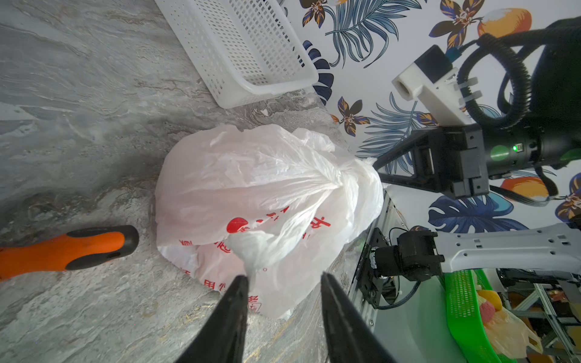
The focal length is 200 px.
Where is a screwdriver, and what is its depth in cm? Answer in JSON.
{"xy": [79, 250], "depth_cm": 17.5}
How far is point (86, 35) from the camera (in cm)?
27.1
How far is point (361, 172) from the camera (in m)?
0.176
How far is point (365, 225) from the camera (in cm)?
18.6
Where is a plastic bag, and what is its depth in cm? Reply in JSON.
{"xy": [265, 197], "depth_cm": 15.7}
